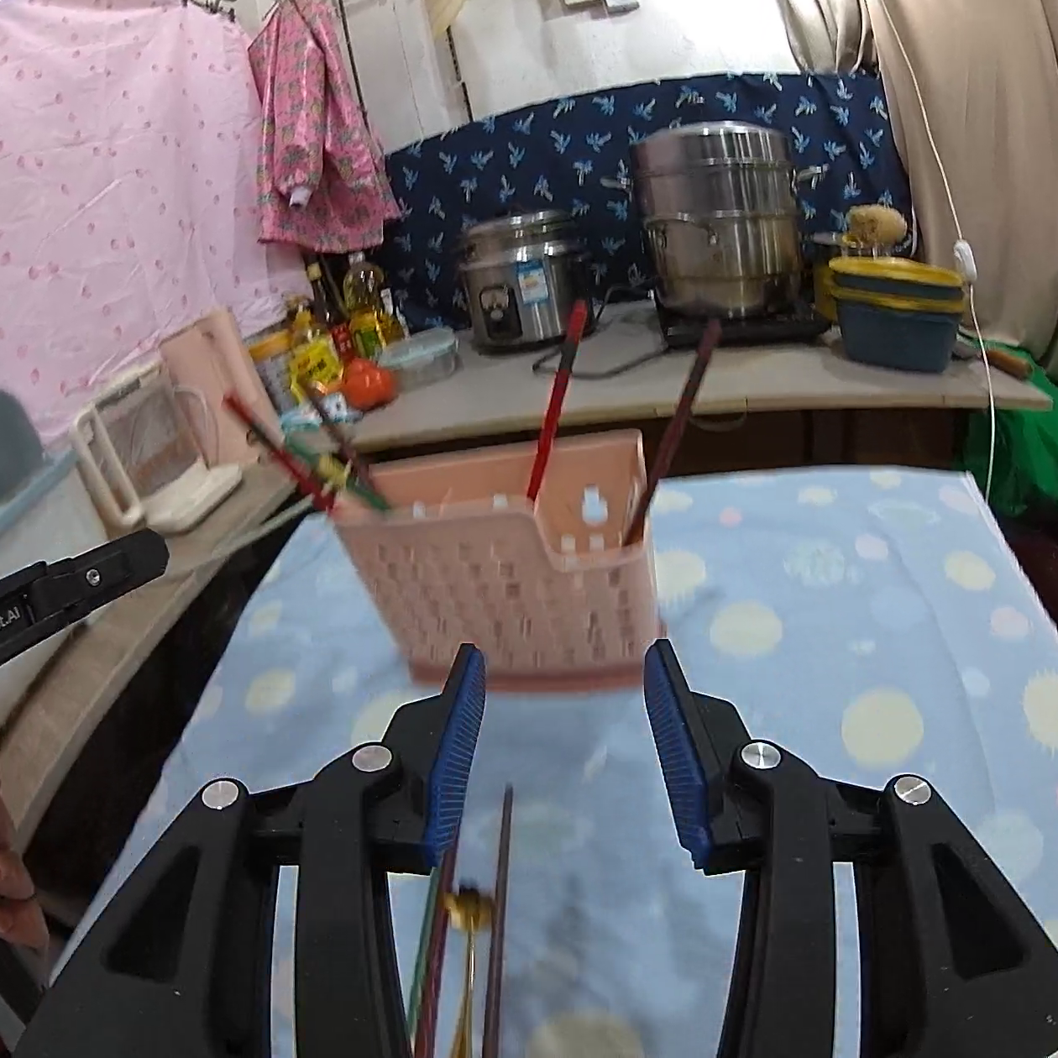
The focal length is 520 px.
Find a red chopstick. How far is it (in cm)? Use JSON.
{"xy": [582, 309], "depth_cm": 27.2}
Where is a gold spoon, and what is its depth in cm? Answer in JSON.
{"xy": [469, 908], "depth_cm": 20.7}
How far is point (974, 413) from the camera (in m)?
0.638
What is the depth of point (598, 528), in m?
0.325
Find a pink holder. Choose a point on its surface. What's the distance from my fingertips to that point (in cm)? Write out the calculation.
Where the fingertips would meet: pixel (569, 675), depth ≈ 12.9 cm
Pink holder: pixel (544, 586), depth ≈ 28.4 cm
Ahead = object depth - fingertip depth = 28.4 - 12.9 = 15.5 cm
Right of the fingertips ≈ -1.2 cm
Down from the fingertips ≈ -0.6 cm
Total distance = √(ahead² + right² + down²) = √(15.5² + (-1.2)² + (-0.6)²) = 15.6 cm
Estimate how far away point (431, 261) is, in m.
1.137
